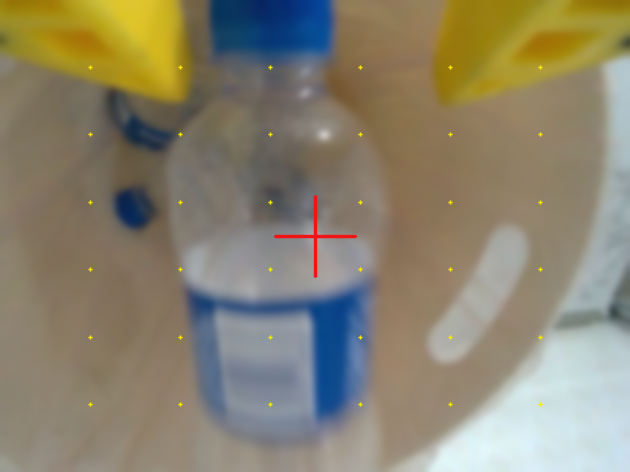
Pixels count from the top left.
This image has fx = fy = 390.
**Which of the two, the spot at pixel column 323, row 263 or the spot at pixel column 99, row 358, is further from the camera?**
The spot at pixel column 99, row 358.

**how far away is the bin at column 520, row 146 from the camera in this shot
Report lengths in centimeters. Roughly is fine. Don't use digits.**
Nineteen centimetres.

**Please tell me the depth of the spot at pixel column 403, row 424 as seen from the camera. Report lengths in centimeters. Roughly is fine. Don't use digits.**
Twenty-one centimetres.

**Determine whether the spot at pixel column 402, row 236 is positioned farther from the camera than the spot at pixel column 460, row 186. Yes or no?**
Yes.

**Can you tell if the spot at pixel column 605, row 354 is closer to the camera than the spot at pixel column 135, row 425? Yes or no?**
No.

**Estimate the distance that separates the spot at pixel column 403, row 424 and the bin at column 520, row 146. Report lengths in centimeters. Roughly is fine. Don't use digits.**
Sixteen centimetres.

